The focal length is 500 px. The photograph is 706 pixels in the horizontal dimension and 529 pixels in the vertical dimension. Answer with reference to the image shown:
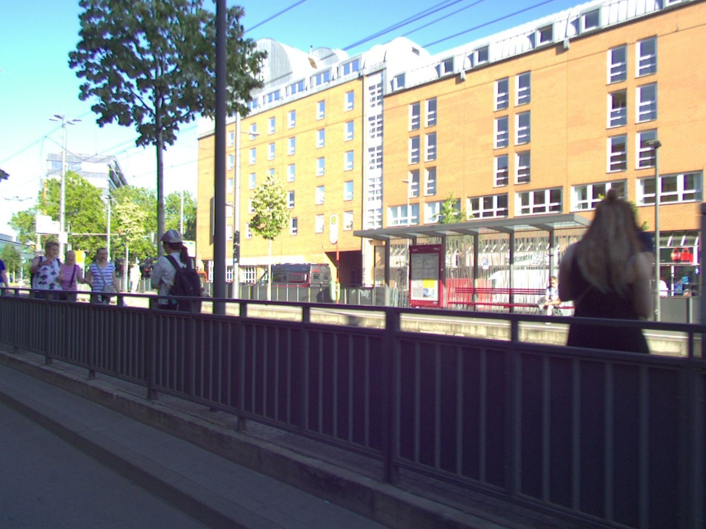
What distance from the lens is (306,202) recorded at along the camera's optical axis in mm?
50437

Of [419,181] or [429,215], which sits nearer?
[429,215]

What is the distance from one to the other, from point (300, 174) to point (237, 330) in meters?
38.5

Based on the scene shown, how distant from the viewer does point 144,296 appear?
4699 millimetres

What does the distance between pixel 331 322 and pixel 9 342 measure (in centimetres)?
916

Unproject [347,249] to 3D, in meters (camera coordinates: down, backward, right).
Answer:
(-1.32, -46.55, -0.46)

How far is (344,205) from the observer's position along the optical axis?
46929 millimetres

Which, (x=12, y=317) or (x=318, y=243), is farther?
(x=318, y=243)

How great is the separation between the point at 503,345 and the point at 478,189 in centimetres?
2809

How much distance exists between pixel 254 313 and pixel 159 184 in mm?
12601

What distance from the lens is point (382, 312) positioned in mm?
17800

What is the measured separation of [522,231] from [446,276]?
2960mm

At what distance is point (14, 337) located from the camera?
7.41 m

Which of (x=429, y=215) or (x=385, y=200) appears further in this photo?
(x=385, y=200)

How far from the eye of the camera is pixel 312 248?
163 feet

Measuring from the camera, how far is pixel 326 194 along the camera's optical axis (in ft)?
159

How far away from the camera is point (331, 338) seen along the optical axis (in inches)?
483

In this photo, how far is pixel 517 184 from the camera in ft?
116

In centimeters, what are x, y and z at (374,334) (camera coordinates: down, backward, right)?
(180, -1309, 57)

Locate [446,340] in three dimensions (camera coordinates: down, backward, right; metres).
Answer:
(1.79, -12.00, 2.27)

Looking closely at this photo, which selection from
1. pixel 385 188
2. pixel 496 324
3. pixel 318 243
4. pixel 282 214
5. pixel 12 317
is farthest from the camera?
pixel 318 243

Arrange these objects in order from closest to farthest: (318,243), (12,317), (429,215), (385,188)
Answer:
(12,317) → (429,215) → (385,188) → (318,243)

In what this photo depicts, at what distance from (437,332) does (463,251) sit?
4.08m
